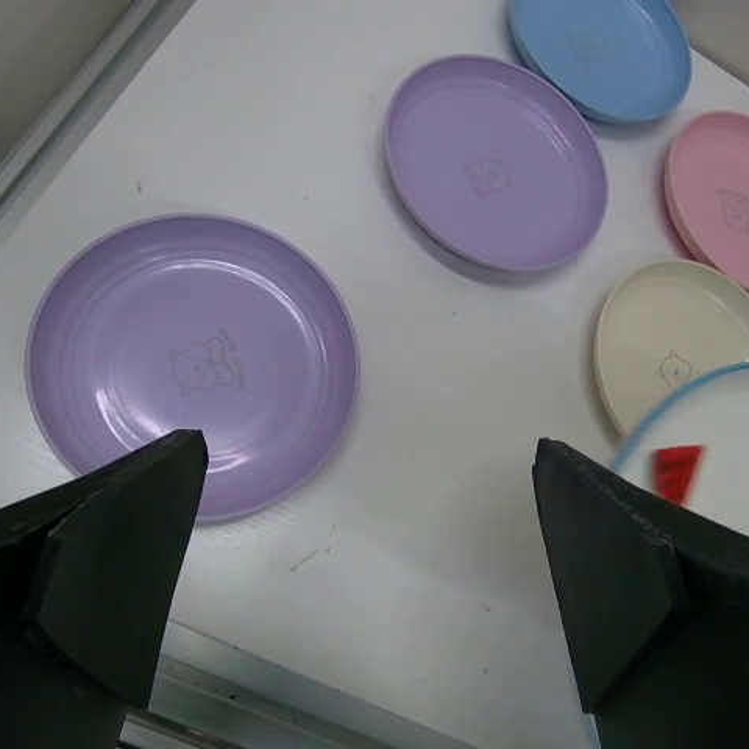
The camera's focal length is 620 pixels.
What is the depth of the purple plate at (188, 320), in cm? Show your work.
Physical size ≈ 19.8 cm
Edge pixels: (42, 301), (348, 420)
Size in the image = √((348 - 42)² + (420 - 301)²) = 328 px
Distance = focal length × physical size / size in the image = 620 × 19.8 / 328 = 37.4 cm
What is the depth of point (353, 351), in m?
0.412
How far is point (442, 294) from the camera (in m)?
0.468
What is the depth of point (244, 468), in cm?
39.1
